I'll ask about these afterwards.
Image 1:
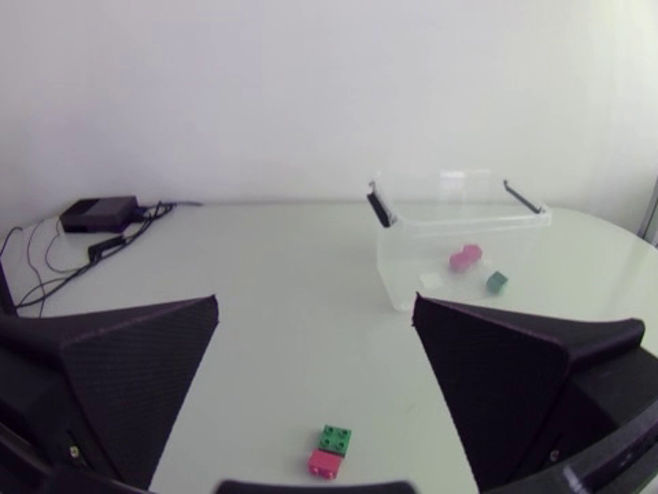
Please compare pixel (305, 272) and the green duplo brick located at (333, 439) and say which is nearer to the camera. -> the green duplo brick located at (333, 439)
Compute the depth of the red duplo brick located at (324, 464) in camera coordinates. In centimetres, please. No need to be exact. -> 26 centimeters
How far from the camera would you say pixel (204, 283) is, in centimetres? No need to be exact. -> 55 centimeters
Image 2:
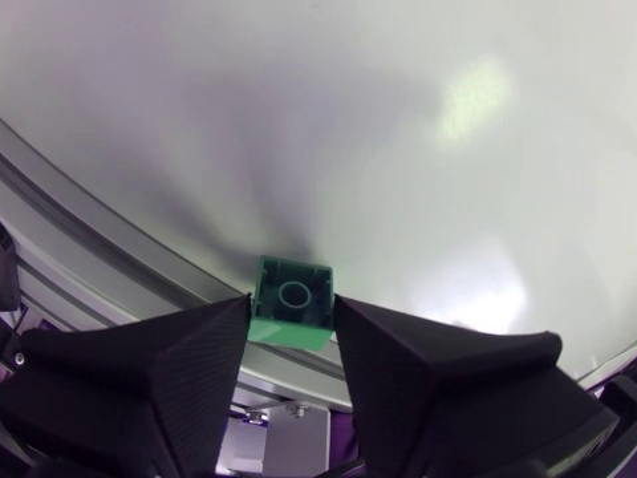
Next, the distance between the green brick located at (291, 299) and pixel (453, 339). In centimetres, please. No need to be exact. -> 9 centimeters
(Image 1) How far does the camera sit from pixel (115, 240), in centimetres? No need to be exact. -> 63 centimeters
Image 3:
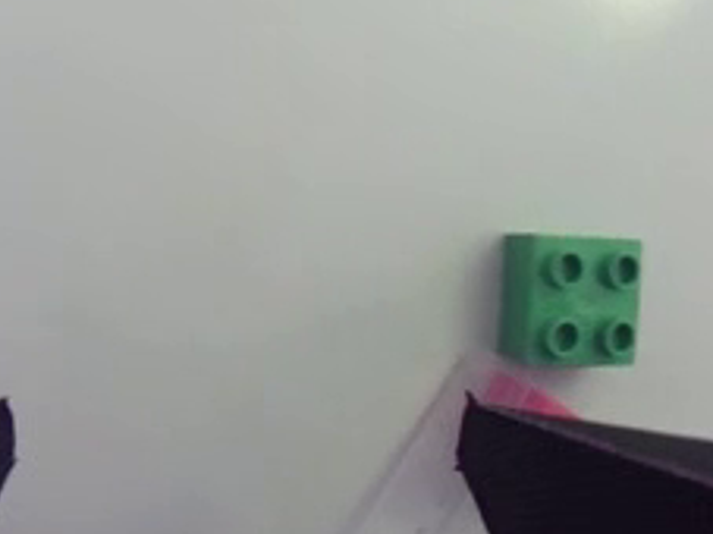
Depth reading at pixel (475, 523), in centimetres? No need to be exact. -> 19 centimeters
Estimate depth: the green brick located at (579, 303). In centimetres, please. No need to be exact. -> 17 centimeters
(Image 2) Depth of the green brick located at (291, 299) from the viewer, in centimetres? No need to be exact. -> 14 centimeters
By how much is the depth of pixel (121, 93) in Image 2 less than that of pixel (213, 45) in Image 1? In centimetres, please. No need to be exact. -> 51 centimeters
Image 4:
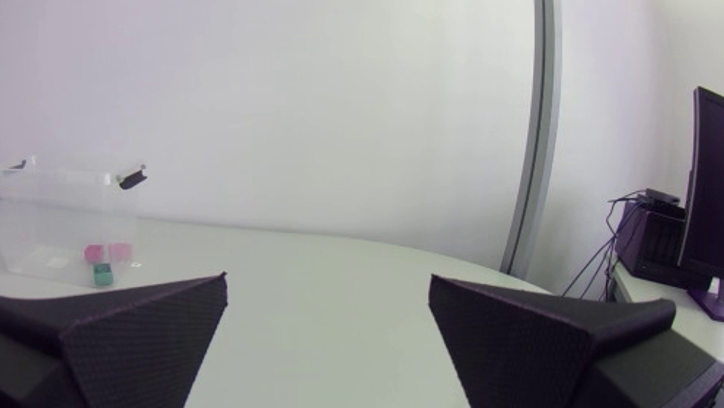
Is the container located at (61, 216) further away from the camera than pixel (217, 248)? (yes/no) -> no
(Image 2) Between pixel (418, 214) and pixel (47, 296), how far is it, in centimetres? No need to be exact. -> 17 centimeters
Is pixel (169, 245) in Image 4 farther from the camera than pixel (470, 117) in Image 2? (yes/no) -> yes
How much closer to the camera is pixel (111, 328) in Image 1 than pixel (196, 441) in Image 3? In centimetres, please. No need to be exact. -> 12 centimeters
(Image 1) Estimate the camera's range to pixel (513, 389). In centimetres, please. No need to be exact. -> 5 centimeters
